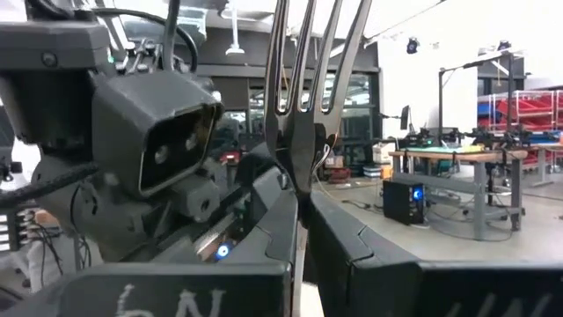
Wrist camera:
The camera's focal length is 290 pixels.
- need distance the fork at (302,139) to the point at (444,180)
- approximately 3.46 metres
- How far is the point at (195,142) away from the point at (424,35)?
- approximately 5.96 metres
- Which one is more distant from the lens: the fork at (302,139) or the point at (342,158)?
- the point at (342,158)
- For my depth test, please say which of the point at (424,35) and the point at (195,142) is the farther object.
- the point at (424,35)
